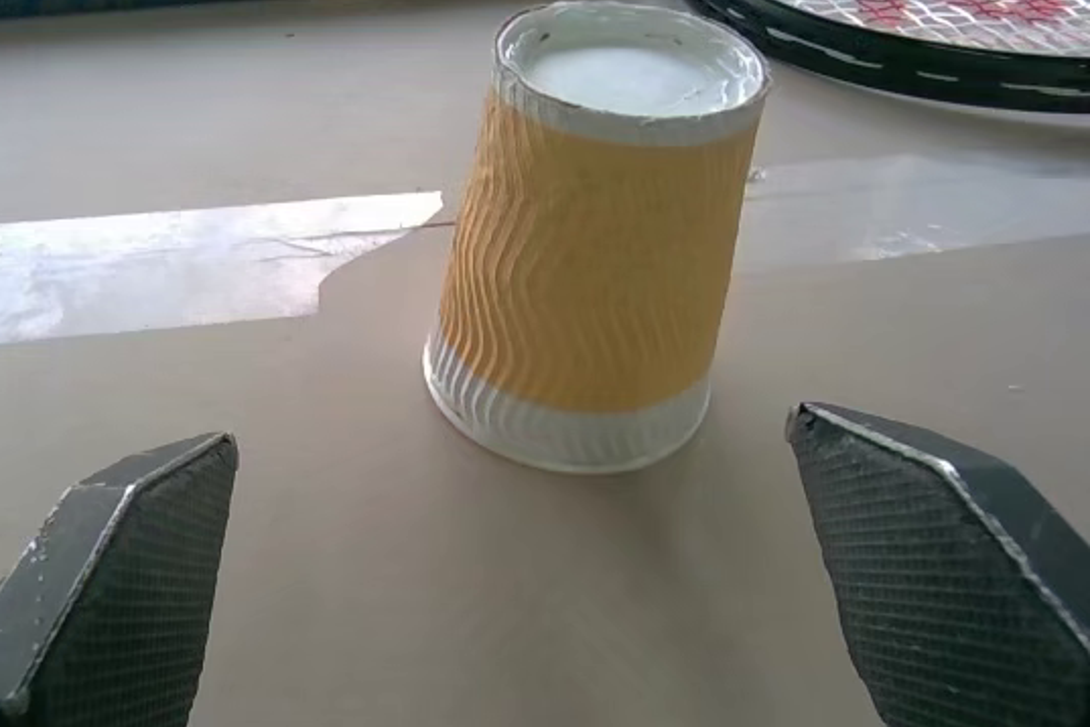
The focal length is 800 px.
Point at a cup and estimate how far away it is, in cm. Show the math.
Position in the image: (587, 283)
Endpoints: (548, 468), (637, 6)
Size in the image = √((637 − 548)² + (468 − 6)²) = 470 px
Real size ≈ 9.7 cm
Depth = focal length × real size ÷ size in the image = 800 × 9.7 ÷ 470 = 16.5 cm
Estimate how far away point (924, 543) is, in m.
0.074
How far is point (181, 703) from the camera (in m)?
0.080
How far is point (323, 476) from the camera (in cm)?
17.8
